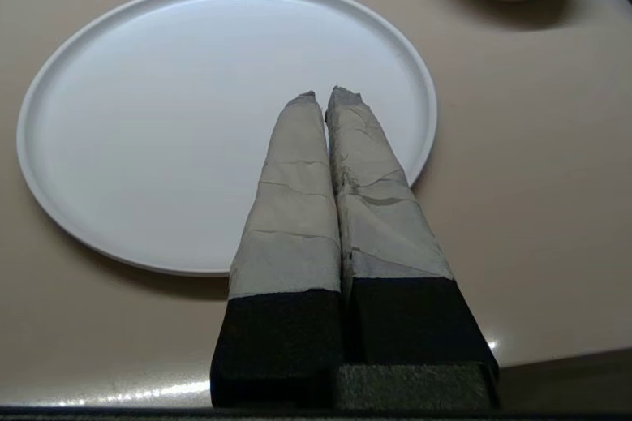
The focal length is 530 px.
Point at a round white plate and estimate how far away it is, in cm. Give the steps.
Pixel: (162, 91)
Edge pixels: (41, 205), (396, 29)
Apparent size = sqrt((396 - 41)^2 + (205 - 29)^2) = 396 px
Actual size ≈ 24.3 cm
Depth = focal length * actual size / apparent size = 530 * 24.3 / 396 = 32.5 cm
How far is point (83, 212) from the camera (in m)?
0.27
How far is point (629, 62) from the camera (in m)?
0.36
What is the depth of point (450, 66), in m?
0.36
